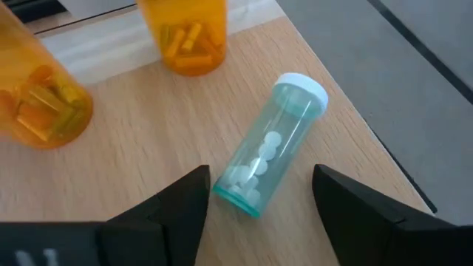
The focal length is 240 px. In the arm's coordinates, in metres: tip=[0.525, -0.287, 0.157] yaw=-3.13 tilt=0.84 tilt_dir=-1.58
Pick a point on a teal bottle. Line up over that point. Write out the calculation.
Teal bottle: pixel (270, 154)
Where the gripper would land: (262, 173)
Offset right in the picture ≈ 0.003 m
Offset up in the picture ≈ 0.007 m
Picture right, in the arm's axes = (cos(yaw), sin(yaw)) = (cos(-3.13), sin(-3.13)) = (-1.000, -0.012)
Picture up, in the arm's axes = (-sin(yaw), cos(yaw)) = (0.012, -1.000)
Move = offset right × picture right + offset up × picture up = 0.003 × (-1.000, -0.012) + 0.007 × (0.012, -1.000) = (-0.003, -0.007) m
New position = tip + move = (0.525, -0.287) + (-0.003, -0.007) = (0.522, -0.294) m
Distance to move = √((-0.003)² + (-0.007)²) = 0.008 m
Lined up before moving (within 0.02 m)? 0.008 < 0.02, so yes
